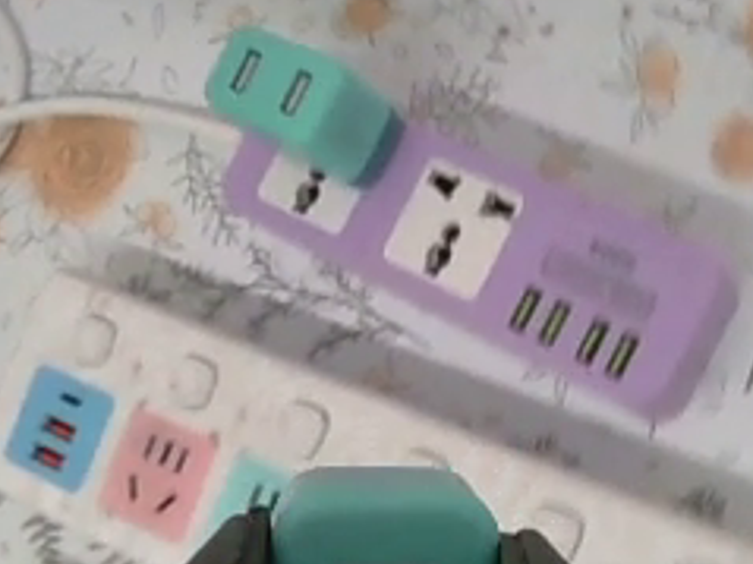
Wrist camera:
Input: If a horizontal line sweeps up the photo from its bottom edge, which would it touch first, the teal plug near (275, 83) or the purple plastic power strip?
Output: the purple plastic power strip
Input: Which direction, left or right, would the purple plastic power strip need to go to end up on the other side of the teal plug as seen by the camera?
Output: left
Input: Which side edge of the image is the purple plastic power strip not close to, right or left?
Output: left
